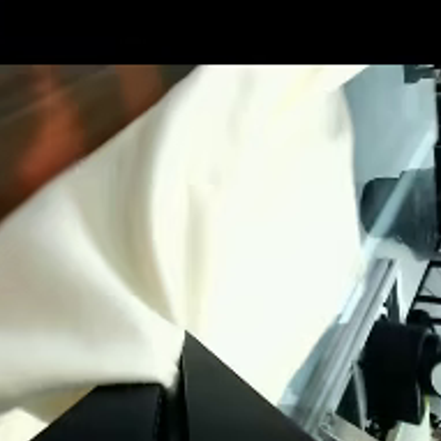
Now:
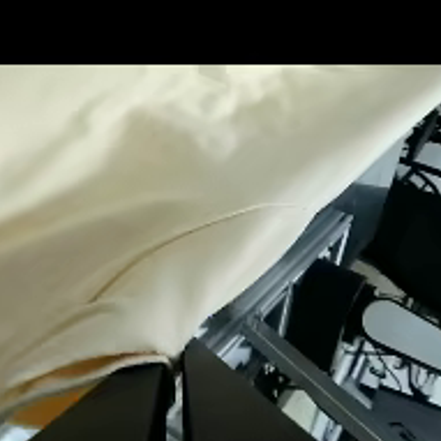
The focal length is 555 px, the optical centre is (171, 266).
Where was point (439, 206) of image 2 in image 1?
out of view
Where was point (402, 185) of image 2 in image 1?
out of view
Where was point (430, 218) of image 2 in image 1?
out of view
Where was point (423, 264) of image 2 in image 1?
out of view
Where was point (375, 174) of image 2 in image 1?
[411, 200]
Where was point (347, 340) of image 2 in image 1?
[426, 393]
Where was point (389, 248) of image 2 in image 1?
out of view
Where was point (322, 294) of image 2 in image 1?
[388, 356]
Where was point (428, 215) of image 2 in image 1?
out of view
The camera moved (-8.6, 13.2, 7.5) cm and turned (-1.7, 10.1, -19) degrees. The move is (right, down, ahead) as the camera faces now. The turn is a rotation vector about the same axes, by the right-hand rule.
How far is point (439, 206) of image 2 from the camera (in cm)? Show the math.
In image 1: out of view, so can't triangulate
Depth: about 173.1 cm
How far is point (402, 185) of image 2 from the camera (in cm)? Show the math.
In image 1: out of view, so can't triangulate
Depth: about 179.2 cm
